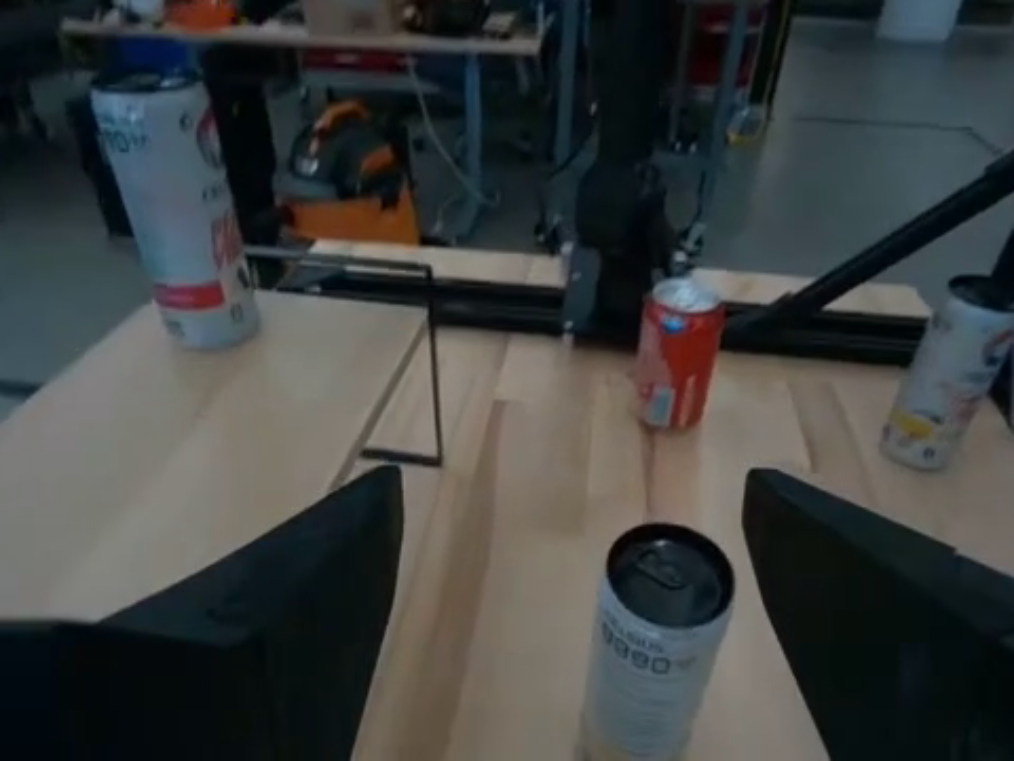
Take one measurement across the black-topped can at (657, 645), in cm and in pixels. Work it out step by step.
Actual size ~ 5.1 cm
Endpoints: (595, 637), (714, 653)
Size in pixels = sqrt((714 - 595)**2 + (653 - 637)**2) = 120 px
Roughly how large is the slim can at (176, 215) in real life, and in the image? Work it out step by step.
Actual size ~ 15.3 cm
Endpoints: (144, 73), (206, 347)
Size in pixels = sqrt((206 - 144)**2 + (347 - 73)**2) = 281 px
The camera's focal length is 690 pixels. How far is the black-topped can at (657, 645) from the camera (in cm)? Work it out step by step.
Distance = focal length * actual size / size in pixels = 690 * 5.1 / 120 = 29.3 cm
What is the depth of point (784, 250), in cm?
278.0
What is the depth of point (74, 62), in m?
3.528
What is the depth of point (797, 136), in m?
4.016
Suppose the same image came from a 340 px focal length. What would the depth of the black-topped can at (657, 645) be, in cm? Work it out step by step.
Distance = focal length * actual size / size in pixels = 340 * 5.1 / 120 = 14.4 cm
